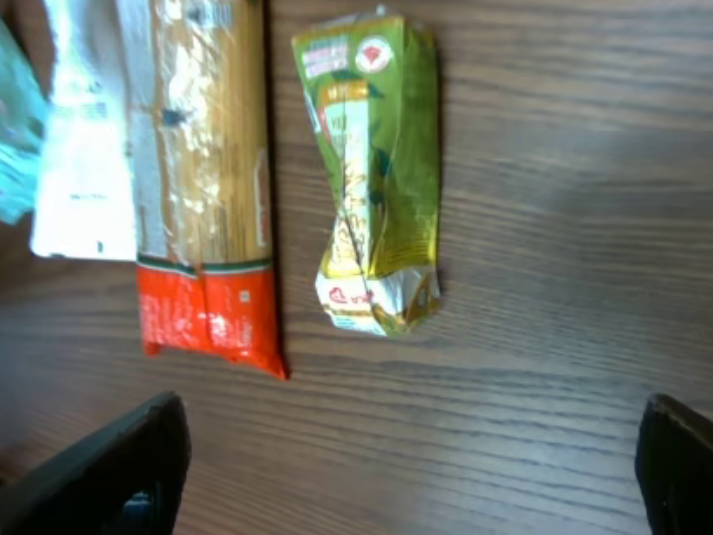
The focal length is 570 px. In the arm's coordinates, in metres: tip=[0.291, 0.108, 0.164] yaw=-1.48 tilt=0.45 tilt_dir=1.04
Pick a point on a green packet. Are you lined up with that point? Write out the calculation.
Green packet: at (366, 61)
Going straight down, the gripper lands at: (552, 235)
Offset right in the picture ≈ -0.071 m
Offset up in the picture ≈ 0.074 m
Picture right, in the arm's axes = (cos(yaw), sin(yaw)) = (cos(-1.48), sin(-1.48)) = (0.091, -0.996)
Picture up, in the arm's axes = (-sin(yaw), cos(yaw)) = (0.996, 0.091)
Move = offset right × picture right + offset up × picture up = -0.071 × (0.091, -0.996) + 0.074 × (0.996, 0.091) = (0.067, 0.077) m
Target = tip + move = (0.291, 0.108) + (0.067, 0.077) = (0.358, 0.185) m
Distance to move = √(0.067² + 0.077²) = 0.102 m
Lined up (within 0.02 m)? 0.102 ≥ 0.02, so no
